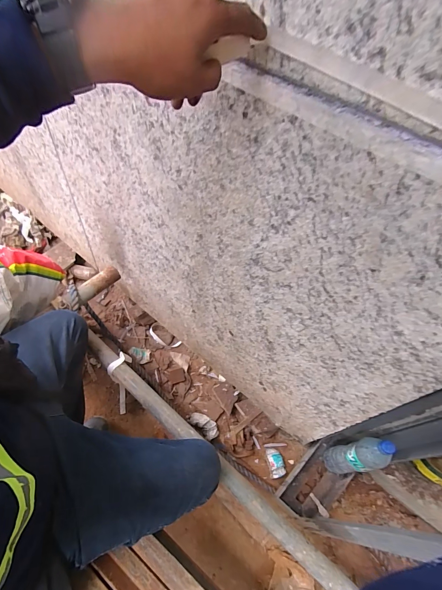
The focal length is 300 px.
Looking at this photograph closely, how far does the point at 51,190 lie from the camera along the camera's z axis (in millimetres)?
1050

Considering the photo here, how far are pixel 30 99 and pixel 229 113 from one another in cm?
26.9

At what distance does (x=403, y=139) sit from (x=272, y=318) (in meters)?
0.360

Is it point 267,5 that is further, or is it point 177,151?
point 177,151

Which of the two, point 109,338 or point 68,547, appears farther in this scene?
point 109,338

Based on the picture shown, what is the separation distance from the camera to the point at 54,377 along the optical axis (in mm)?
559

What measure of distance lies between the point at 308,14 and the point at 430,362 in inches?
17.26

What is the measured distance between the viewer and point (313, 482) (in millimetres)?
920

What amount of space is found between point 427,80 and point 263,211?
224 millimetres

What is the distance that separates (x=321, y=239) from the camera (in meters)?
0.486

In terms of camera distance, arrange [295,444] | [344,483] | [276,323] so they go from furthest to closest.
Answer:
1. [295,444]
2. [344,483]
3. [276,323]

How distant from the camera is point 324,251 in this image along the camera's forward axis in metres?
0.495

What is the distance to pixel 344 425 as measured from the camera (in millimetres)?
709

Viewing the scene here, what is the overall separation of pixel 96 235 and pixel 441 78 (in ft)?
3.025

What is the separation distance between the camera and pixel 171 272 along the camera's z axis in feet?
2.734

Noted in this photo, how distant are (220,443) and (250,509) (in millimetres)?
369

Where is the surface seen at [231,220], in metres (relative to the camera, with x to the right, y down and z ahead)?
(0.010, -0.119, 0.583)

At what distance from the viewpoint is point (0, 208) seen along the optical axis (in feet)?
4.486

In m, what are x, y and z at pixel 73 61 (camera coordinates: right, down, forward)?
(-0.122, -0.180, 0.272)

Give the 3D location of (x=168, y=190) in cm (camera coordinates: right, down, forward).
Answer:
(-11.2, -19.4, 64.9)

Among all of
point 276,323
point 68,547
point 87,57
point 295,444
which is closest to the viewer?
point 87,57

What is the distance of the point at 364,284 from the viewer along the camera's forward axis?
0.482m
